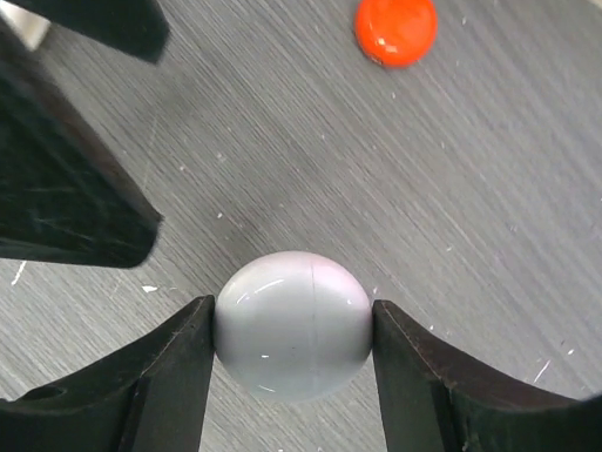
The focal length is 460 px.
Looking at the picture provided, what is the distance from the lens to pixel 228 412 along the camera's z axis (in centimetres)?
26.3

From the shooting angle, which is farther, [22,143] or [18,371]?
[18,371]

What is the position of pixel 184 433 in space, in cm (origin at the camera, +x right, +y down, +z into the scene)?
(-2.8, 4.9, 10.6)

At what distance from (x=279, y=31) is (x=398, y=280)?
16.7cm

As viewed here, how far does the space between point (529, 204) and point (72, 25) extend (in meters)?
0.278

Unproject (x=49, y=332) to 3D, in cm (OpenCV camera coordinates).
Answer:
(-13.8, 5.9, 24.8)

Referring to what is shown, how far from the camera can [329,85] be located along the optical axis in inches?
11.21

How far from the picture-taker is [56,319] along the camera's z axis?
0.249m

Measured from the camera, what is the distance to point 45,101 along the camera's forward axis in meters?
0.067

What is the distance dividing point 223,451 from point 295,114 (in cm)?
20.3

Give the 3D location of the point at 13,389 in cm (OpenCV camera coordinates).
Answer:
(-15.6, 8.8, 24.2)

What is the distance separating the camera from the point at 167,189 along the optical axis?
0.264 m

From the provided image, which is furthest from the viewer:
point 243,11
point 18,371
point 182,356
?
point 243,11

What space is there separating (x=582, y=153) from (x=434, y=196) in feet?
0.371

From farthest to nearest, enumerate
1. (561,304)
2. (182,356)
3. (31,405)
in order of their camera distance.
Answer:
1. (561,304)
2. (182,356)
3. (31,405)

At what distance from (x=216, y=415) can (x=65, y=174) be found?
0.221m

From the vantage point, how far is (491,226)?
0.982 feet

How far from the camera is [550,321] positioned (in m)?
0.304

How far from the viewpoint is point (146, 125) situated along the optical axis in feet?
0.867

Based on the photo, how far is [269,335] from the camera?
0.415 ft

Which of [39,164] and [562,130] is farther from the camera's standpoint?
[562,130]

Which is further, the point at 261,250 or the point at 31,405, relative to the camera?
the point at 261,250

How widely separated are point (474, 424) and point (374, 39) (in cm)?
25.4
